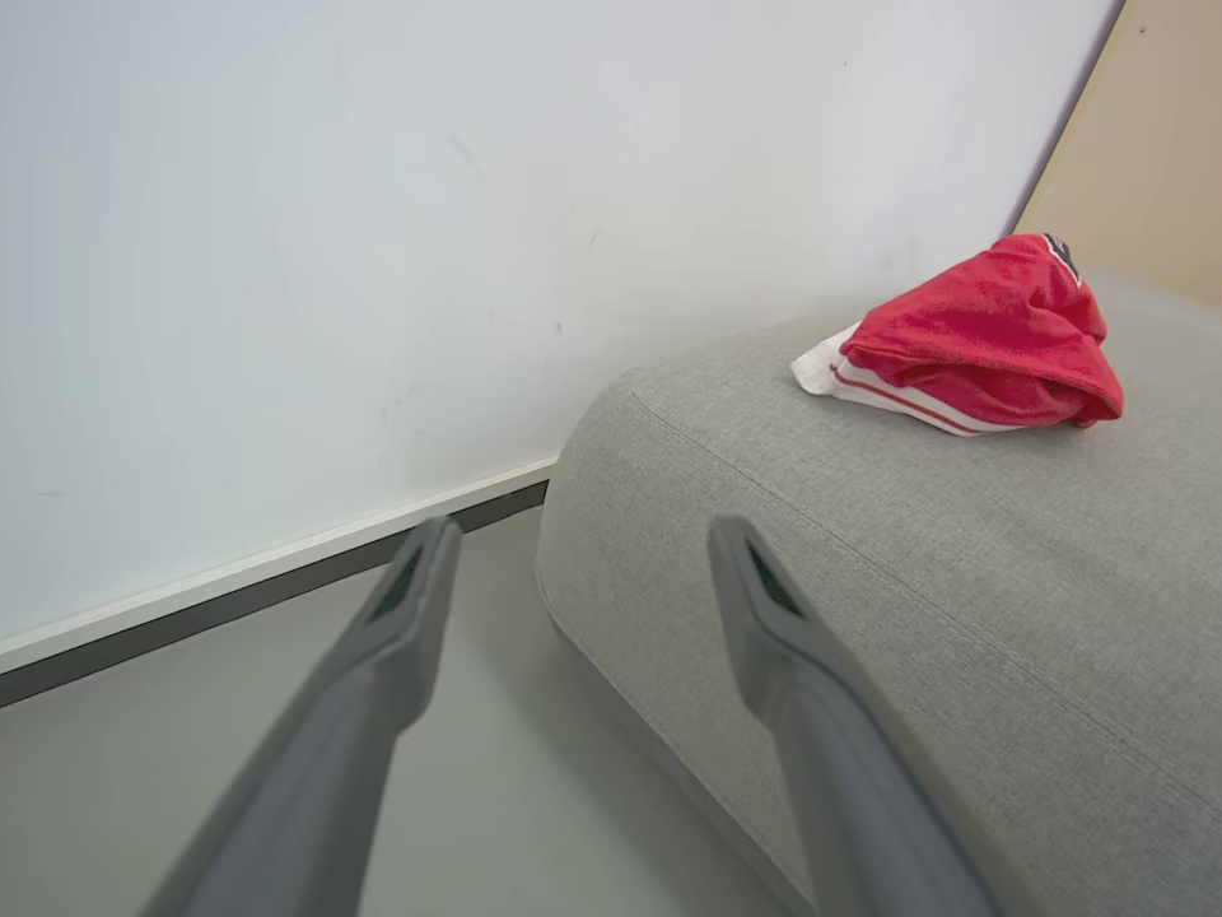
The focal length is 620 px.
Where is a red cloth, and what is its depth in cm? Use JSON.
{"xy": [983, 339], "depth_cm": 36.4}
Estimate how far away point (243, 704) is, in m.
0.56
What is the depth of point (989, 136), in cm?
108.3
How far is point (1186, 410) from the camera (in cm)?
43.9
